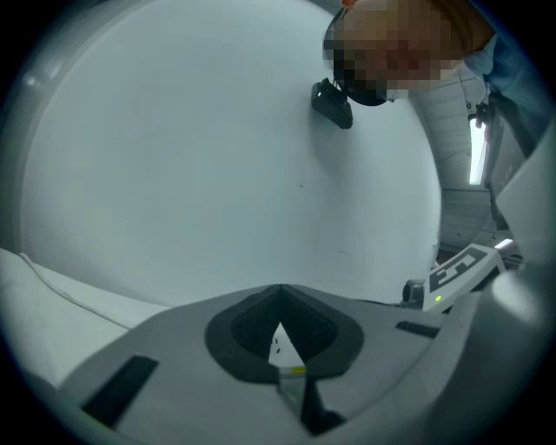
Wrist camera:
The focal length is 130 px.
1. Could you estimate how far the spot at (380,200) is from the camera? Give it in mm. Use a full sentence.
The distance between the lens and the spot at (380,200) is 240 millimetres.
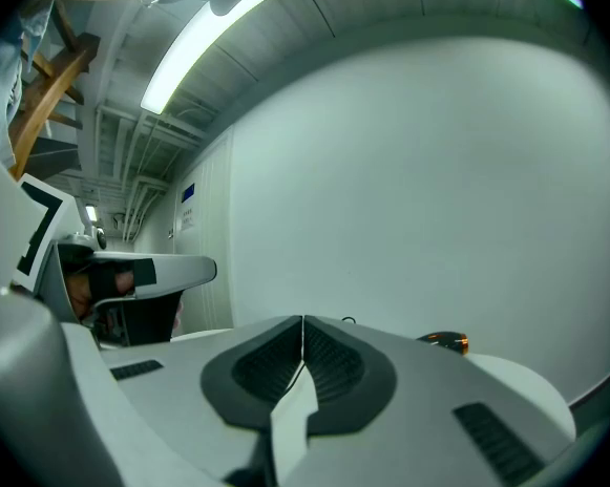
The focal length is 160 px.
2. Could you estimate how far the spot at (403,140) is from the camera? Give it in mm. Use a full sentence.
The distance between the lens and the spot at (403,140) is 452 millimetres.
